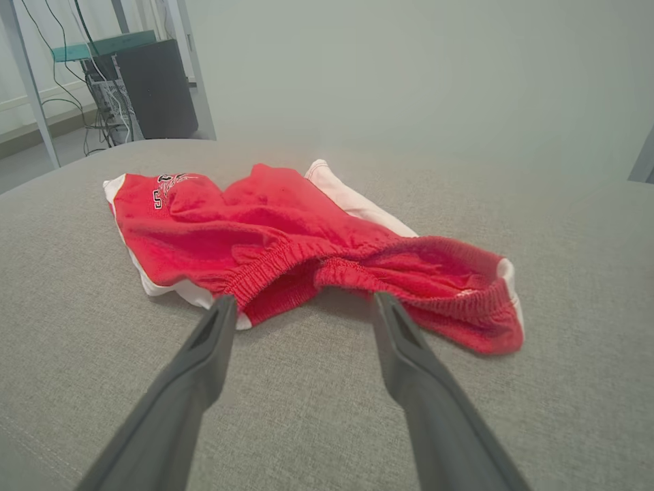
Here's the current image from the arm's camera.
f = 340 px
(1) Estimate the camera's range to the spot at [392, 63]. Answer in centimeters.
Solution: 70.6 cm
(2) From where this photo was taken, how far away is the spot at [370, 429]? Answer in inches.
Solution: 6.6 in
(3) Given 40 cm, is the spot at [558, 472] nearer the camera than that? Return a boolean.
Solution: true
